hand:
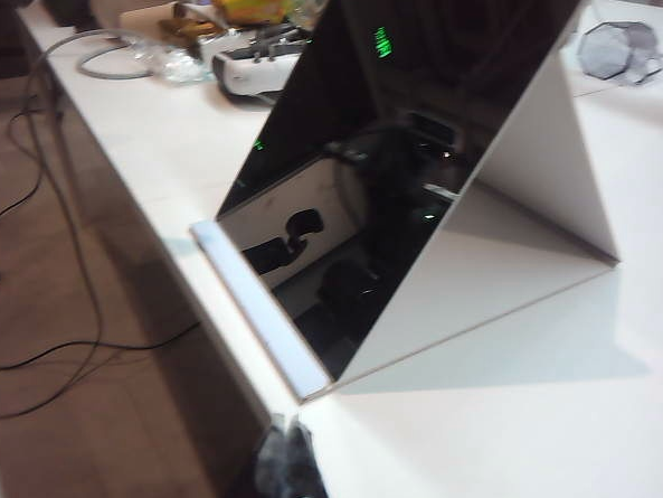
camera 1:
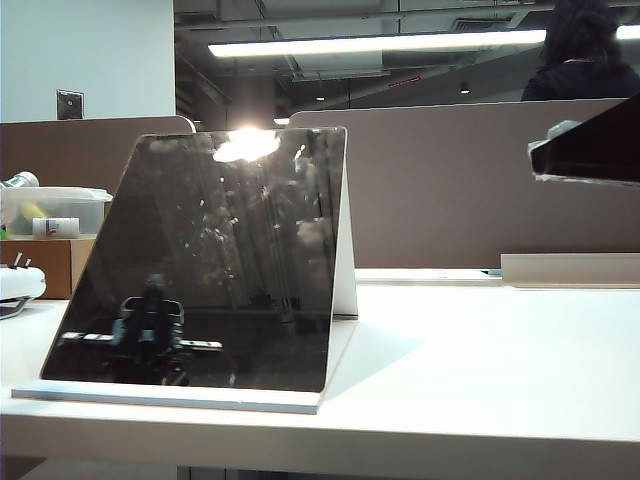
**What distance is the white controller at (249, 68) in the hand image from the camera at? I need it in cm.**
60.4 cm

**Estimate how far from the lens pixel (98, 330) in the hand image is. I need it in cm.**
140.2 cm

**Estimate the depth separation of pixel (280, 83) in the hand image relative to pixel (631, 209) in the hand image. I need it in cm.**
18.6 cm

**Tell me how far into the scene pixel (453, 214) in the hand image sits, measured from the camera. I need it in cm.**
42.4 cm

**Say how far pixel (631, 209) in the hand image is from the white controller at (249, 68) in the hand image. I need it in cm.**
43.0 cm

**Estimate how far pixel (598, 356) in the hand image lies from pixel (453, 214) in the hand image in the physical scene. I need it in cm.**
16.6 cm

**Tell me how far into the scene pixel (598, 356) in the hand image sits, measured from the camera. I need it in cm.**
29.5 cm

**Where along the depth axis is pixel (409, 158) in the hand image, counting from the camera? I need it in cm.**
31.3 cm

